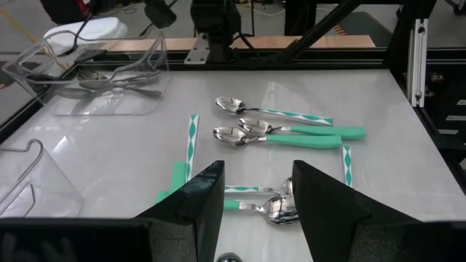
What advance is still needed to bring the fingertips level with the silver spoon at [231, 105]? No need to be exact. 32 cm
Would you need to slide right to line up with the silver spoon at [231, 105]? Yes or no? no
Horizontal alignment with the teal-and-white striped handle at [313, 119] requires moving which way, left or right? right
if the hand moves 40 cm straight ahead, does it still fall short of the teal-and-white striped handle at [313, 119]
Yes or no? no
